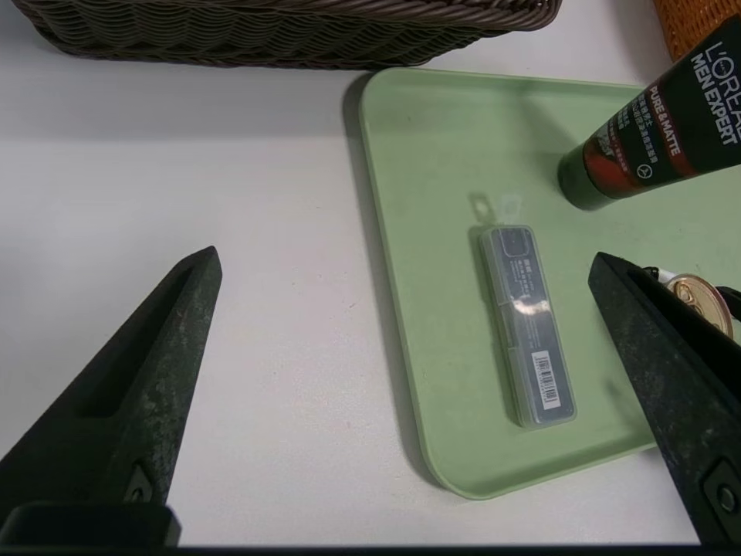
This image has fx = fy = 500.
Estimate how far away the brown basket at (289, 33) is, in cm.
25.7
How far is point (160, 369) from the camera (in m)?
0.09
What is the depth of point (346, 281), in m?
0.29
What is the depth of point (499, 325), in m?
0.31
